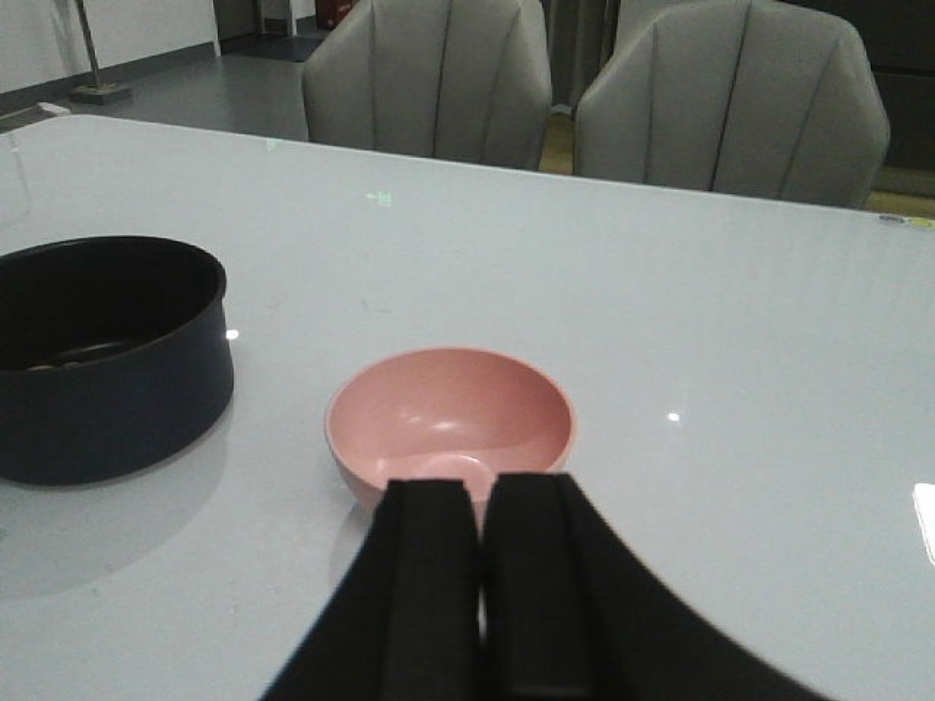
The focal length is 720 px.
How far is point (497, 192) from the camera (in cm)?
84.5
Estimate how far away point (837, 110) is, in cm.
105.7
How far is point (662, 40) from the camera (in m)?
1.155
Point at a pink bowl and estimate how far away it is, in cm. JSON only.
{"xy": [469, 415], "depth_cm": 44.5}
